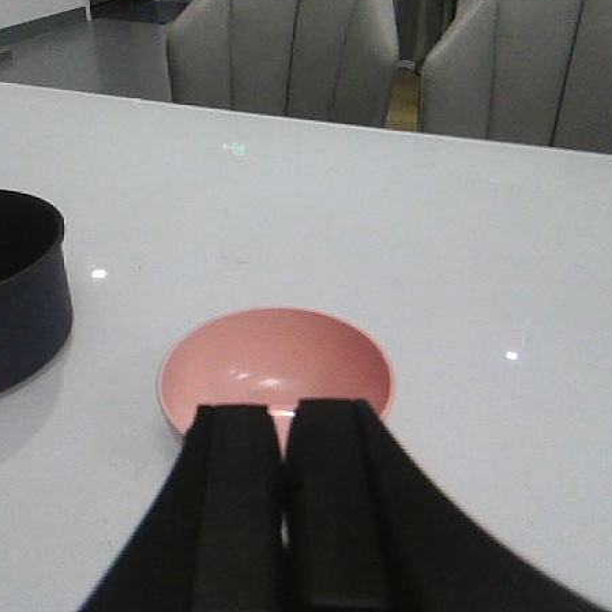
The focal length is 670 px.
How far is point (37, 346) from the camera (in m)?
0.456
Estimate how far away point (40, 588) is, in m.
0.331
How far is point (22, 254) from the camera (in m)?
0.547
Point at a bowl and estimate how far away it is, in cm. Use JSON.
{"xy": [261, 356], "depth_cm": 43.7}
